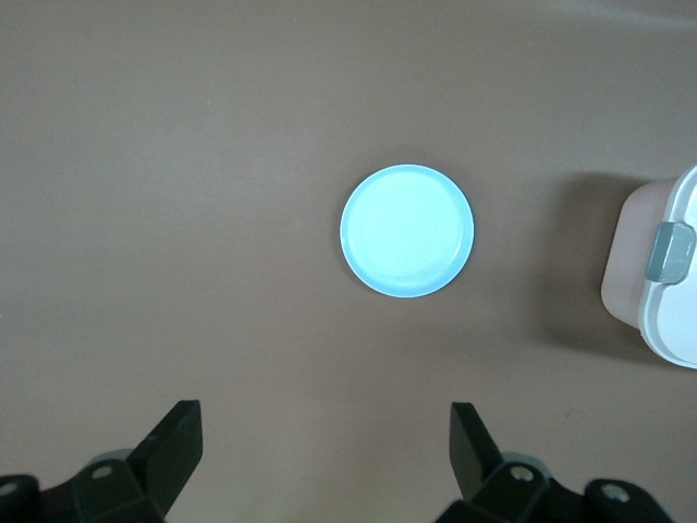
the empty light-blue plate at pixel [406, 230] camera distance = 60.5 centimeters
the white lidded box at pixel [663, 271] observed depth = 44.7 centimeters
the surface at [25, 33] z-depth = 59.6 centimeters
